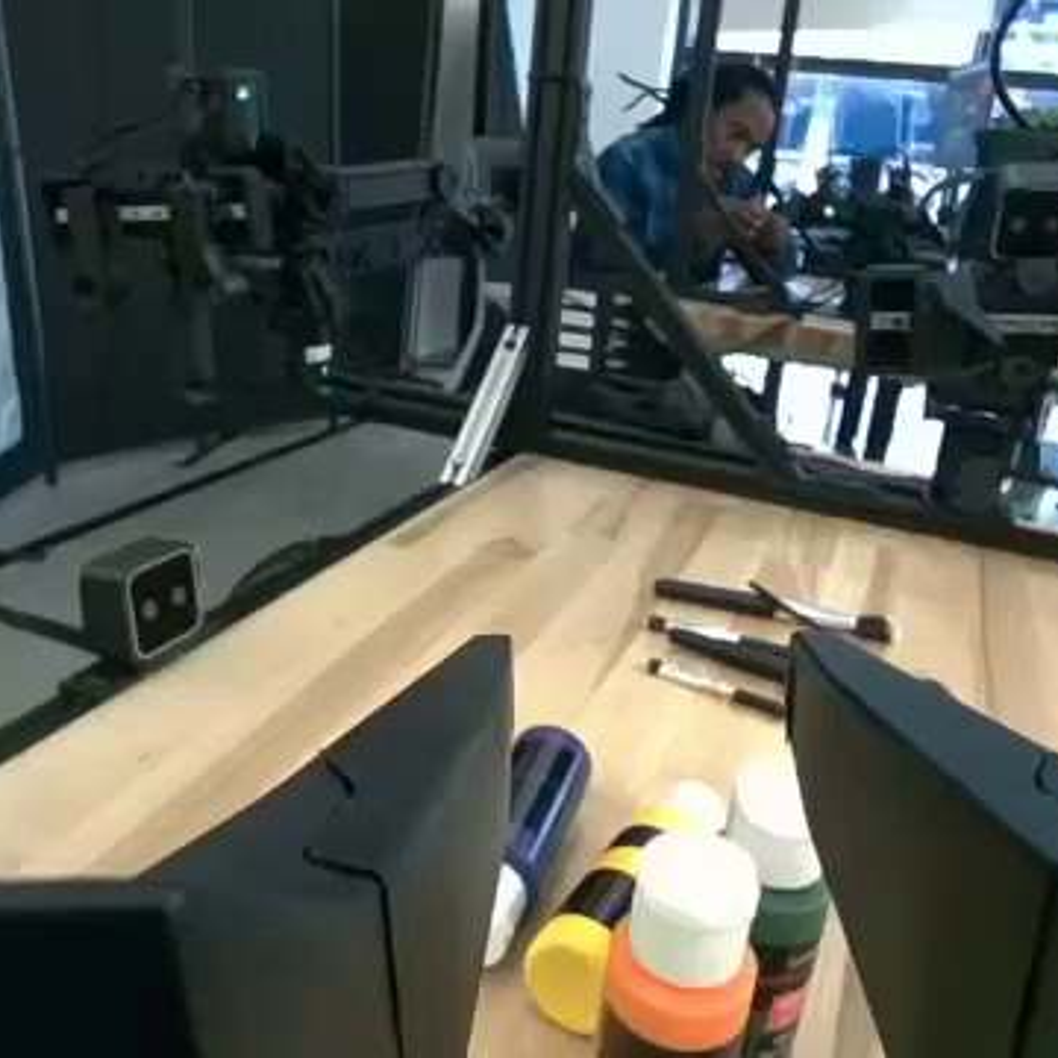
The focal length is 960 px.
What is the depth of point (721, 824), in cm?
34.1
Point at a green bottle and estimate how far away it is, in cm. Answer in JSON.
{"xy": [765, 818], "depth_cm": 23.1}
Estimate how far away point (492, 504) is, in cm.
69.8
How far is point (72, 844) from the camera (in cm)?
33.6
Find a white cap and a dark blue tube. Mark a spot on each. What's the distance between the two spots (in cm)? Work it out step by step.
White cap: at (697, 894), depth ≈ 20.1 cm
Dark blue tube: at (548, 750), depth ≈ 36.1 cm
Difference across the image ≈ 3.7 cm
Depth difference = 36.1 − 20.1 = 16.0 cm
Straight-line distance = √(difference across the image² + depth difference²) = √(3.7² + 16.0²) = 16.4 cm
